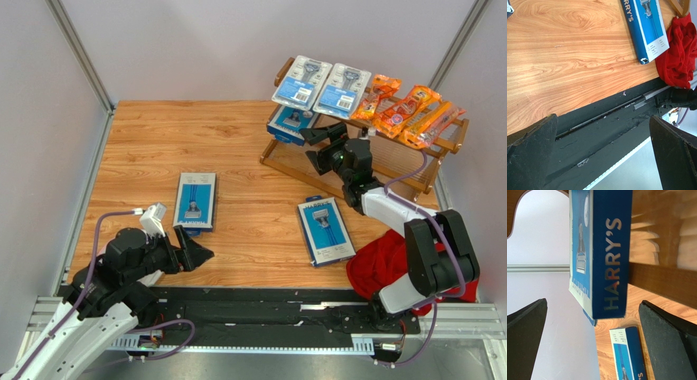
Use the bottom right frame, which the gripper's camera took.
side shift to align with the slats at pixel 696,289 = 5.5 cm right
